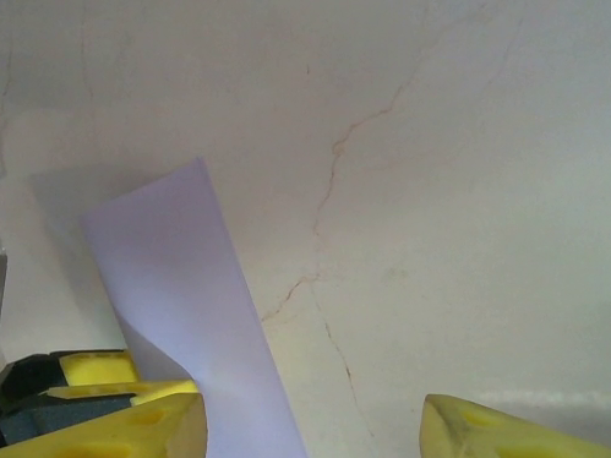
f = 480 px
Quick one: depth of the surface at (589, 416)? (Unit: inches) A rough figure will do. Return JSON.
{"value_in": 4}

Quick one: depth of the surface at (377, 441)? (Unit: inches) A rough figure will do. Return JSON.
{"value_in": 6}

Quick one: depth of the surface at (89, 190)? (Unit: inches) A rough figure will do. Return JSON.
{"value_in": 11}

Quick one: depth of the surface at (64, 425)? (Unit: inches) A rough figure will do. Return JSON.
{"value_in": 7}

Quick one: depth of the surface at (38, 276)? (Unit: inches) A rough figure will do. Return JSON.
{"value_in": 16}

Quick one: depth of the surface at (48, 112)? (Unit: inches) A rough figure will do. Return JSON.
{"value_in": 11}

